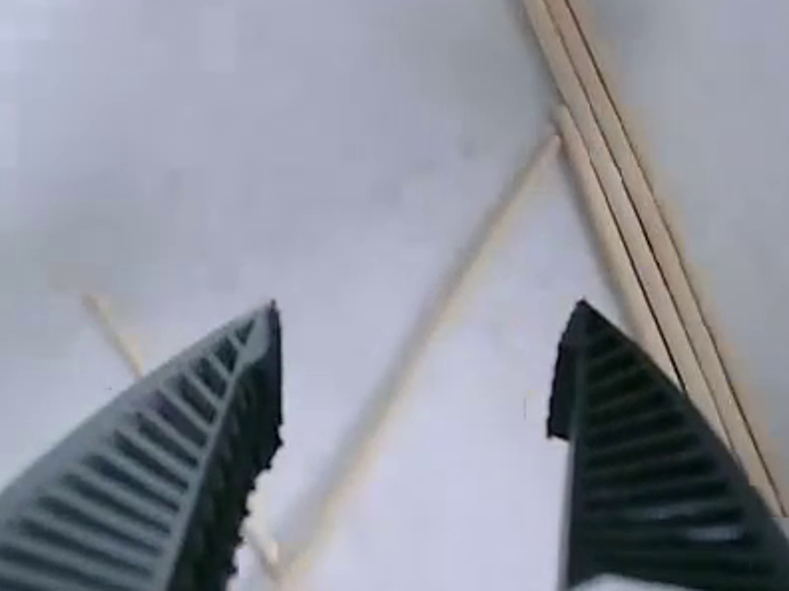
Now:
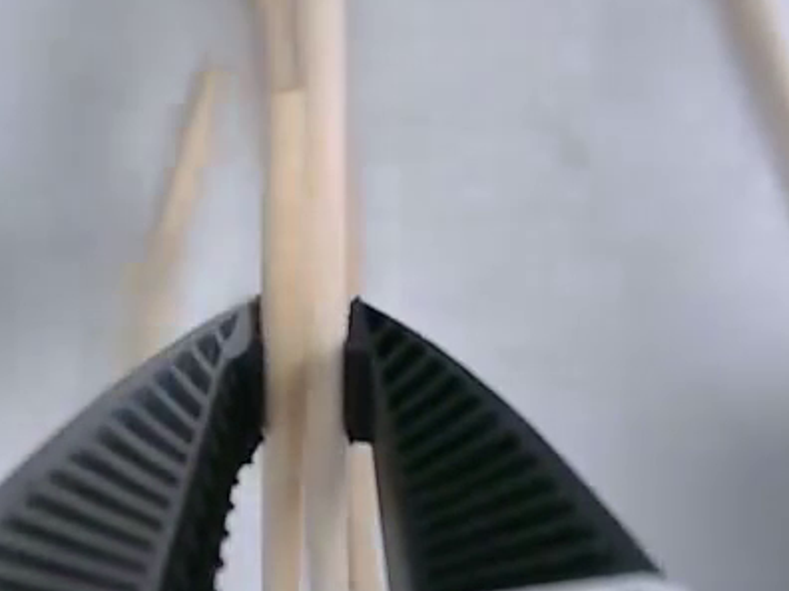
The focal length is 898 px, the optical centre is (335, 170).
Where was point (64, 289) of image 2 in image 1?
[371, 273]
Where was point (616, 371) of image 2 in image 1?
[770, 415]
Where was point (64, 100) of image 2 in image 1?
[406, 140]
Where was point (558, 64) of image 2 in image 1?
[753, 176]
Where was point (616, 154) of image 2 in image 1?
[787, 247]
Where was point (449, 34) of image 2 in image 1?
[678, 142]
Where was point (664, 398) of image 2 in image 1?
out of view
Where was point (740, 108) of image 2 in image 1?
out of view
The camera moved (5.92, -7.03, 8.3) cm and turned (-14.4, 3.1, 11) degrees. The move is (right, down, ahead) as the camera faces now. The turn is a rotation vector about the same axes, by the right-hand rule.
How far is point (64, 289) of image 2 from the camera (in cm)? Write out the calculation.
In image 1: (371, 273)
Lens distortion: small
With the camera's turn undone = (371, 273) rotated by (14.4, -3.1, -11) degrees = (320, 43)
Parallax in x = 320 - 64 = 256 px
Pixels from centre = 320 - 335 = -15 px
Depth = (focal length * move right - pixels from centre * move ahead) / parallax = (898 * 5.92 - (-15) * 8.3) / 256 = (5316.16 - (-124.5)) / 256 = 5440.66 / 256 = 21.3 cm
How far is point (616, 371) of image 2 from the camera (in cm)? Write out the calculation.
In image 1: (770, 415)
Lens distortion: small
With the camera's turn undone = (770, 415) rotated by (14.4, -3.1, -11) degrees = (718, 104)
Parallax in y = 104 - 371 = -267 px
Pixels from centre = 104 - 170 = -66 px
Depth = (focal length * move down - pixels from centre * move ahead) / parallax = (898 * (-7.03) - (-66) * 8.3) / (-267) = (-6312.94 - (-547.8)) / (-267) = -5765.14 / (-267) = 21.6 cm
